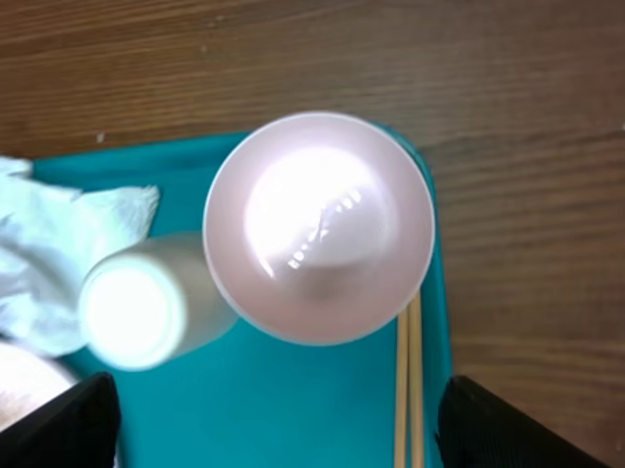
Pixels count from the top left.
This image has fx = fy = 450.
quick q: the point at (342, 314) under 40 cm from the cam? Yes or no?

yes

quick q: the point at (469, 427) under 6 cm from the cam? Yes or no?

no

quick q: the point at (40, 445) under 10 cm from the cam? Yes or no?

yes

